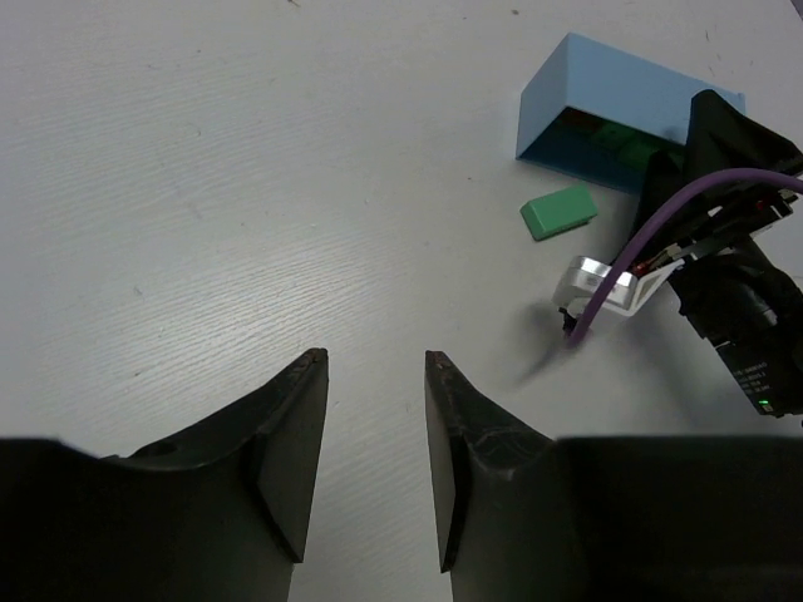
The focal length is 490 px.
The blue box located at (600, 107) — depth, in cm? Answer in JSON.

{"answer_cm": 35.4}

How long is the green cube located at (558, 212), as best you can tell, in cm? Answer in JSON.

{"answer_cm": 5.4}

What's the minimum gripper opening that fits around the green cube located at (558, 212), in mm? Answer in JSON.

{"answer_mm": 31}

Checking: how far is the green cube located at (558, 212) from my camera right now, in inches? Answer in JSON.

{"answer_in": 15.2}

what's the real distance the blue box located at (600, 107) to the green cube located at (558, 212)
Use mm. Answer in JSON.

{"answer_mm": 80}

